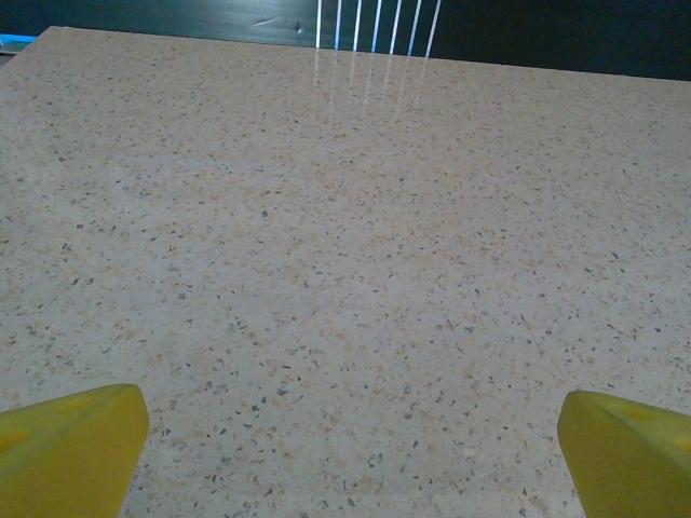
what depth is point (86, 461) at Approximately 2.9 in.
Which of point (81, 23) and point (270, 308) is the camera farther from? Point (81, 23) sits farther back.
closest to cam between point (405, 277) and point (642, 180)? That's point (405, 277).
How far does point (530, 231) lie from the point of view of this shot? 10.2 in.
